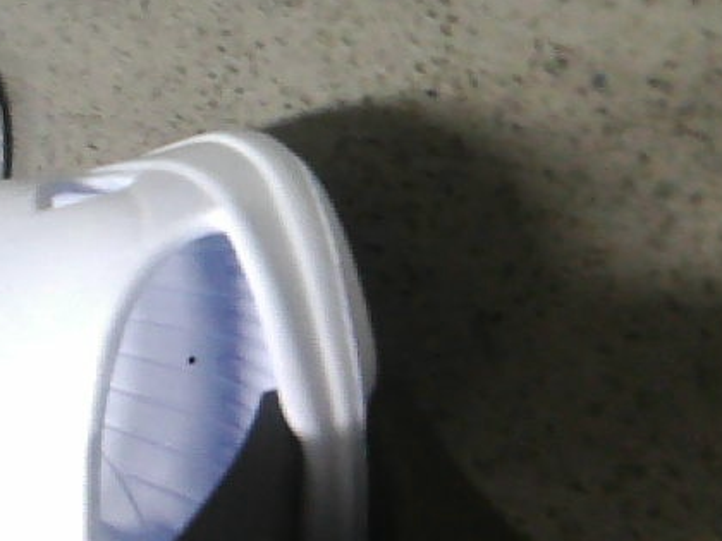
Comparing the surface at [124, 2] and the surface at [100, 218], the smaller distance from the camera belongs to the surface at [100, 218].
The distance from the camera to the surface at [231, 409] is 15 centimetres.
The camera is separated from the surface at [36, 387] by 12 centimetres.
